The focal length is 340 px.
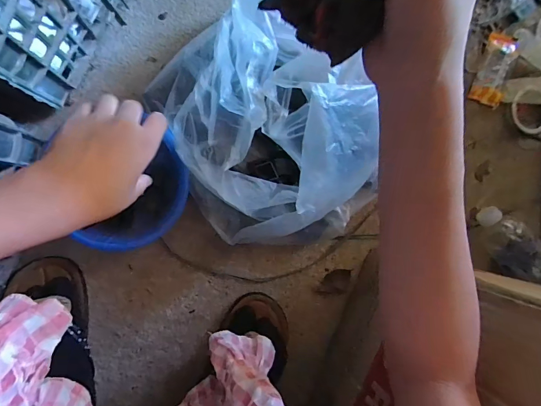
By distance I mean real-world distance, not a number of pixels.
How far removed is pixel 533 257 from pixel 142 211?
57.5cm

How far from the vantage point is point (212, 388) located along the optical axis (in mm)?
355

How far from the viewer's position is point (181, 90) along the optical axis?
419mm

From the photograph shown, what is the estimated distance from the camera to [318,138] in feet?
1.129

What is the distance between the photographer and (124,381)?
1.536 ft

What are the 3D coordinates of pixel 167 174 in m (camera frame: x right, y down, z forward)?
(-0.140, -0.038, 0.460)

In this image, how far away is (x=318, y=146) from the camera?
347mm

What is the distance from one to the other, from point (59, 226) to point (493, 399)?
0.327 m

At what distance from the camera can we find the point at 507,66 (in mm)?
549

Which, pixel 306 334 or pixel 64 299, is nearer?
pixel 64 299

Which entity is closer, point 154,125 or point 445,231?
point 445,231

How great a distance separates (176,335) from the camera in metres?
0.482

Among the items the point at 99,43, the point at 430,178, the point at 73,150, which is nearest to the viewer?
the point at 430,178

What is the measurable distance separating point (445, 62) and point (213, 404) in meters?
0.351

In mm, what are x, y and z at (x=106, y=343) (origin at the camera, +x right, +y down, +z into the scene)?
(-226, 193, 465)

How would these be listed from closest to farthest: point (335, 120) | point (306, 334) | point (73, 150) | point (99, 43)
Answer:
point (73, 150)
point (335, 120)
point (99, 43)
point (306, 334)

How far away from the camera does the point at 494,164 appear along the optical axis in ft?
1.870

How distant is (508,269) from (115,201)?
22.06 inches

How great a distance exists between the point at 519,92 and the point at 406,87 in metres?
0.502

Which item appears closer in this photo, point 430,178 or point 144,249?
point 430,178

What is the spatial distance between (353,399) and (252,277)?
19.7cm

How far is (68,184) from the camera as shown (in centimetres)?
22.1

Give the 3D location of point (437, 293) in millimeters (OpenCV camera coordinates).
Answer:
(112, 61, 233)
